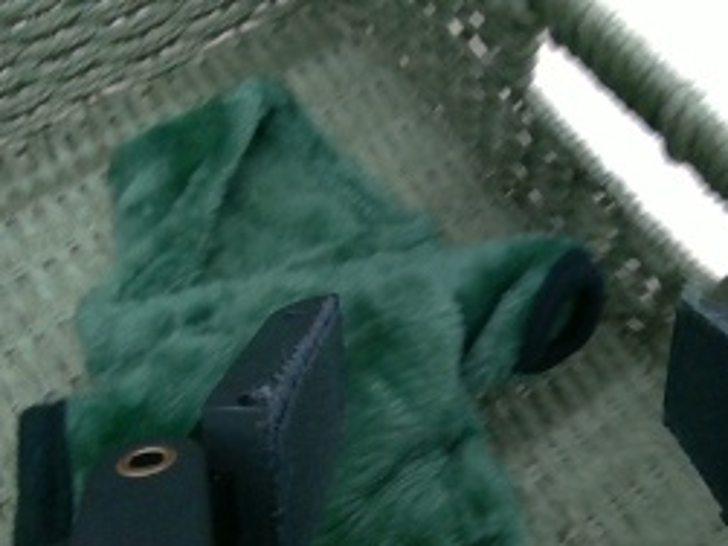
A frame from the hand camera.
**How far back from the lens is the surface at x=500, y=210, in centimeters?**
25.2

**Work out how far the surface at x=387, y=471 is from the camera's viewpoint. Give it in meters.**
0.163

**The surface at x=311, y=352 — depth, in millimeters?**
89

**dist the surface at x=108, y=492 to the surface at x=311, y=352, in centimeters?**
3.1

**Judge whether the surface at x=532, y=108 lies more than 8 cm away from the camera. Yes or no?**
yes

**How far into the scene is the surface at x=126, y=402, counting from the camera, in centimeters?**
16.7

